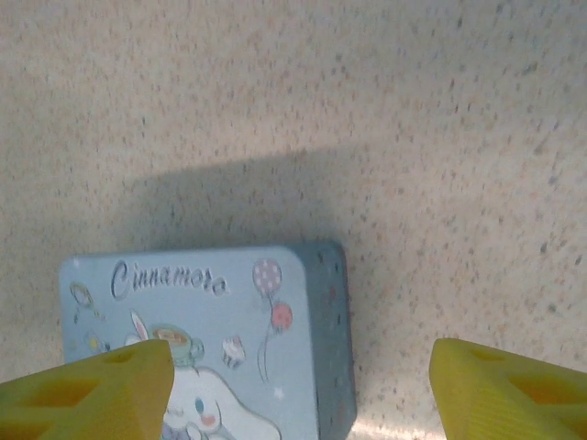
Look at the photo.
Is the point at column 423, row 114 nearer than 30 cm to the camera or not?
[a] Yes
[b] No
[a] Yes
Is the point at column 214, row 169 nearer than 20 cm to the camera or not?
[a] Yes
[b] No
[b] No
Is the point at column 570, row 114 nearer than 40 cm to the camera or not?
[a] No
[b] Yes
[b] Yes
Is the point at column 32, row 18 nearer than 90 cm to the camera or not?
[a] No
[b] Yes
[b] Yes
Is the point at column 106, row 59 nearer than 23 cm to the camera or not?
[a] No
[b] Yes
[a] No
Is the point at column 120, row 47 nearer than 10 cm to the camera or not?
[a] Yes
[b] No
[b] No
